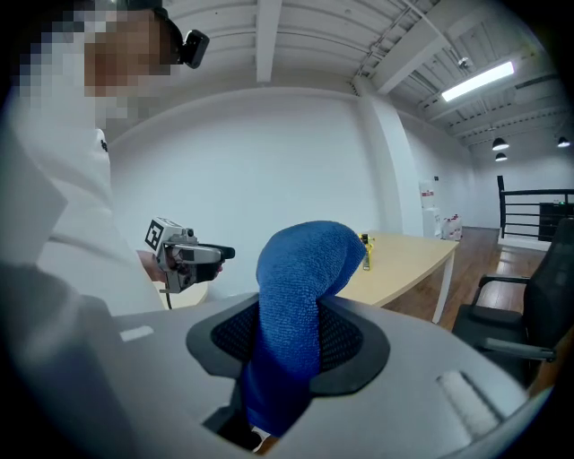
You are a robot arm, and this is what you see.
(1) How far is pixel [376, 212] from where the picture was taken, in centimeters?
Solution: 156.9 cm
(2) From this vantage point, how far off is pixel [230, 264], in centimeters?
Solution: 129.5 cm
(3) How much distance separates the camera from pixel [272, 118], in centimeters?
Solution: 128.1 cm
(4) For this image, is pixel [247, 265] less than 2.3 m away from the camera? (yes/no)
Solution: yes
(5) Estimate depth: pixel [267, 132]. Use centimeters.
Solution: 128.4 cm
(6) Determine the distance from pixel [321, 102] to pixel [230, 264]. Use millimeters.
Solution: 2251 mm
